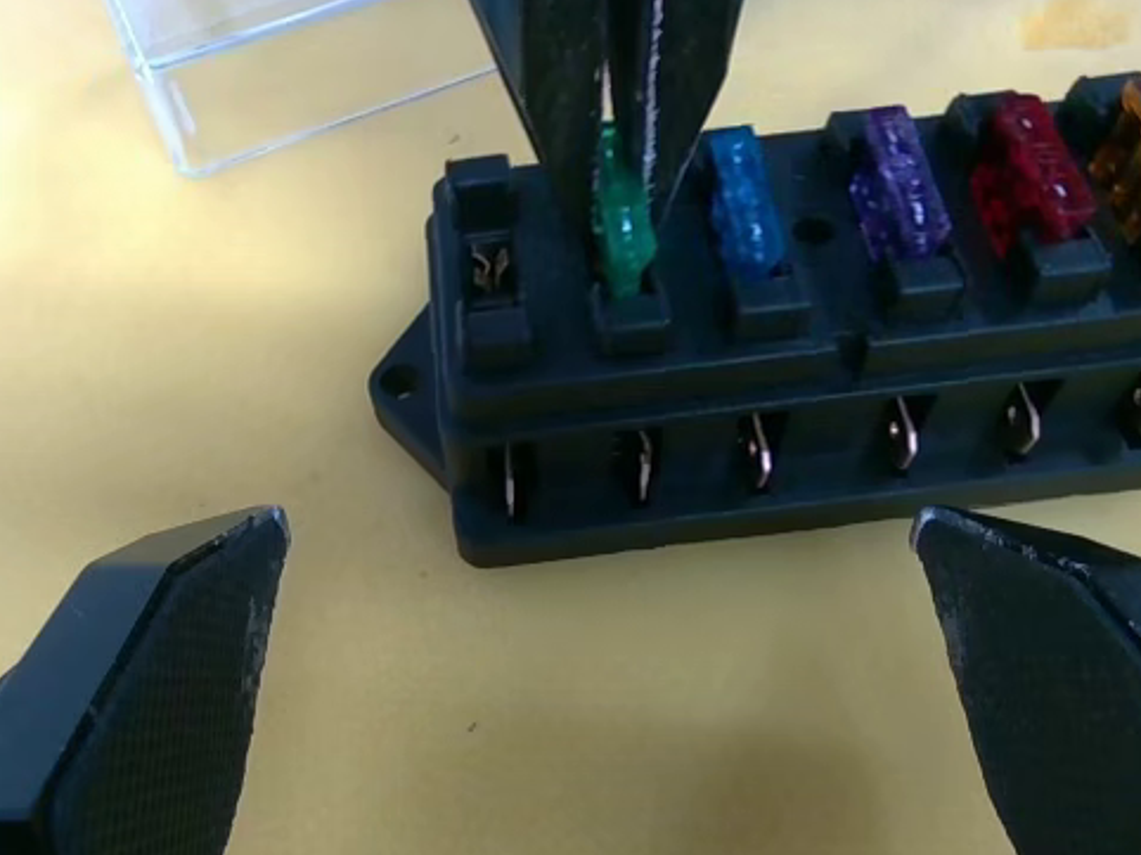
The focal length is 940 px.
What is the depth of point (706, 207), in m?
0.120
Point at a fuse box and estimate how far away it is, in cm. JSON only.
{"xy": [884, 313], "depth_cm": 11.2}
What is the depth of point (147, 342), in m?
0.156
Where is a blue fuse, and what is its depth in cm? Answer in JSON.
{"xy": [742, 211], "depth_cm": 11.2}
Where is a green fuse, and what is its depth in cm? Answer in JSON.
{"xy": [621, 207], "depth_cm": 9.7}
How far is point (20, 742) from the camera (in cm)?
5.9
